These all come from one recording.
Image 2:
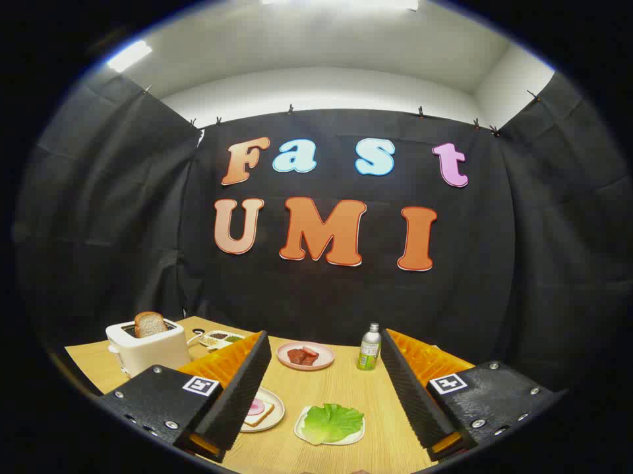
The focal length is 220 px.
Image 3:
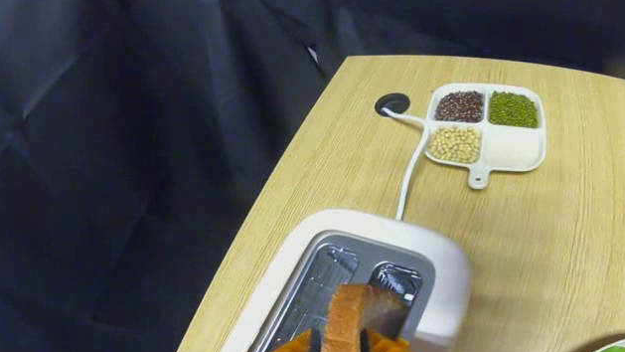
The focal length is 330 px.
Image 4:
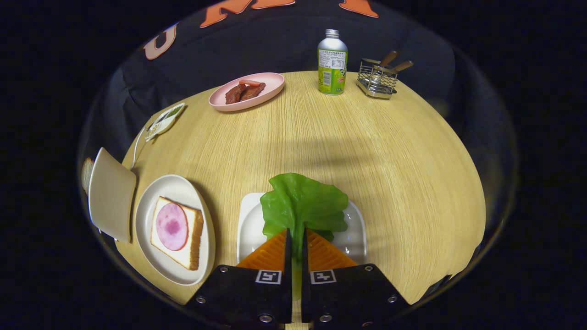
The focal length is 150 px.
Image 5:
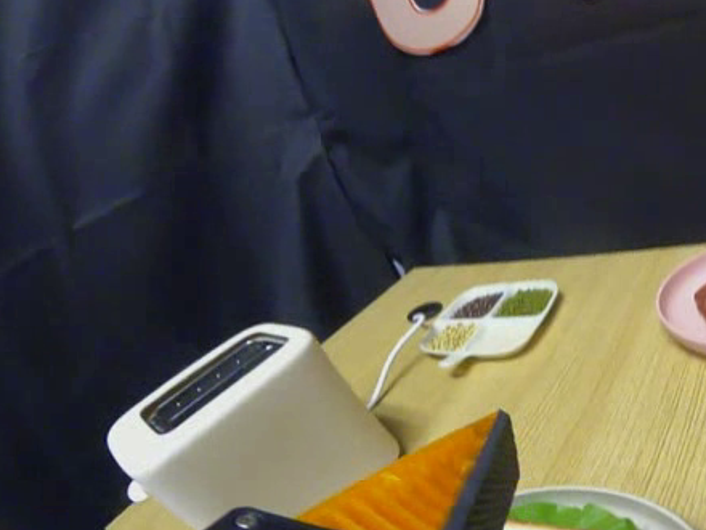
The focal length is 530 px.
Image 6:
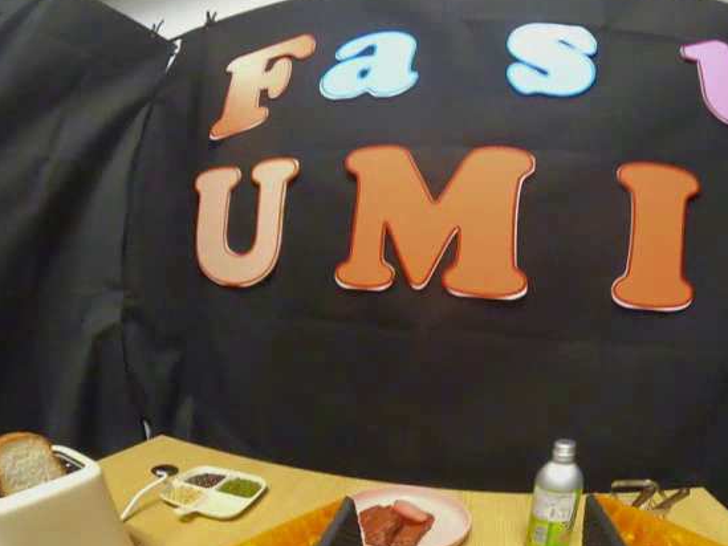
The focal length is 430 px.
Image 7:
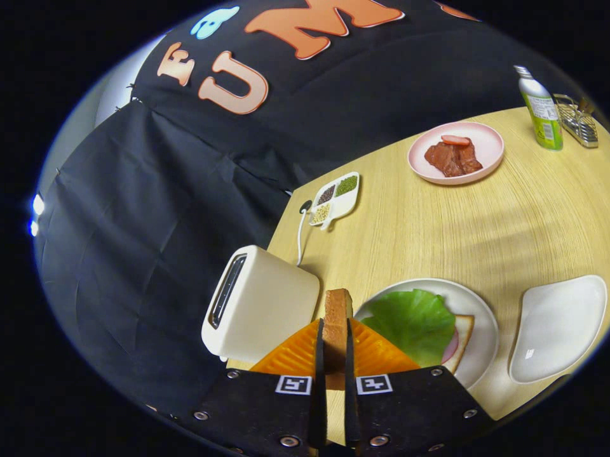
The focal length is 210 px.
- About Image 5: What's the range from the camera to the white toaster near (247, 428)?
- The distance between the lens and the white toaster near (247, 428) is 0.356 metres.
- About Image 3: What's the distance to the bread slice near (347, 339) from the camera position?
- Seen from the camera, the bread slice near (347, 339) lies at a depth of 0.114 metres.
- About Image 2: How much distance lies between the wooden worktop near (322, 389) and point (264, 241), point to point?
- The wooden worktop near (322, 389) and point (264, 241) sit about 0.756 metres from each other.
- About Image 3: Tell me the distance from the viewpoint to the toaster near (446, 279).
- The toaster near (446, 279) lies at roughly 0.150 metres from the camera.
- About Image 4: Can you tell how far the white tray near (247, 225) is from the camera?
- The white tray near (247, 225) appears at a camera distance of 0.159 metres.
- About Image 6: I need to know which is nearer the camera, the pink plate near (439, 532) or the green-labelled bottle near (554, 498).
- Looking at the pink plate near (439, 532) and the green-labelled bottle near (554, 498), what sits nearer the lens is the green-labelled bottle.
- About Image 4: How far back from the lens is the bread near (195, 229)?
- The bread near (195, 229) has a depth from the camera of 0.136 metres.
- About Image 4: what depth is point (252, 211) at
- From the lens, point (252, 211) is about 0.167 metres away.
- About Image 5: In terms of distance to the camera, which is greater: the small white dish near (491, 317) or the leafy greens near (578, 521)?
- Seen from the camera, of the small white dish near (491, 317) and the leafy greens near (578, 521) the further one is the small white dish.
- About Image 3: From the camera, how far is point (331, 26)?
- The photo places point (331, 26) at a depth of 0.760 metres.
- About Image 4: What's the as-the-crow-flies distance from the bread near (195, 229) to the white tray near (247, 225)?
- From the bread near (195, 229) to the white tray near (247, 225) it is 0.068 metres.
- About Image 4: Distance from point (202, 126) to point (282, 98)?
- Going straight from point (282, 98) to point (202, 126) covers 0.197 metres.
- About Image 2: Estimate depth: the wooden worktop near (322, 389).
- The depth of the wooden worktop near (322, 389) is 0.425 metres.
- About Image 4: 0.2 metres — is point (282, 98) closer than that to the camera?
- No.
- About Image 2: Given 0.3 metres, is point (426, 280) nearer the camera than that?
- No.
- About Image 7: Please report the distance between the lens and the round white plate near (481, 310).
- The distance from the camera to the round white plate near (481, 310) is 0.131 metres.
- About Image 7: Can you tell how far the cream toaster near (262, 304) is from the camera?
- Looking through the camera, the cream toaster near (262, 304) is about 0.281 metres away.
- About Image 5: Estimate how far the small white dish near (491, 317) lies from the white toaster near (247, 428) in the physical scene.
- A string stretched from the white toaster near (247, 428) to the small white dish near (491, 317) would measure 0.357 metres.
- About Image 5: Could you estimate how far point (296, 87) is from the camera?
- Relative to the camera, point (296, 87) sits at a depth of 1.151 metres.
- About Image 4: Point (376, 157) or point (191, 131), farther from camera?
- Of the pair point (376, 157) and point (191, 131), the one farther out is point (191, 131).
